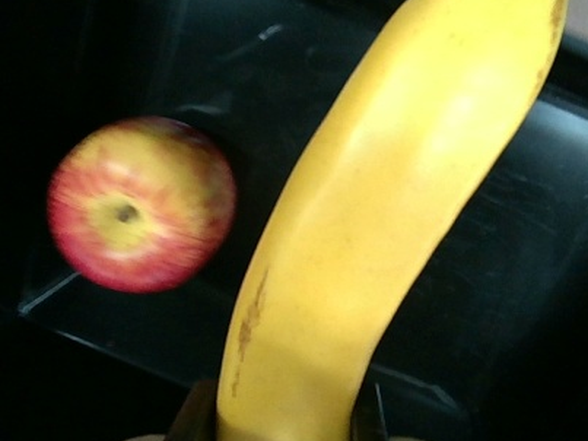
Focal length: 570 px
Is the banana on the right-hand or left-hand side of the apple in this picture? Right.
The apple is fixed. To meet it, should the banana go farther from the camera or closer to the camera? Reply with one of those two words. Farther.
I need the image direction: is the banana up or down from the apple in this shot? Up.
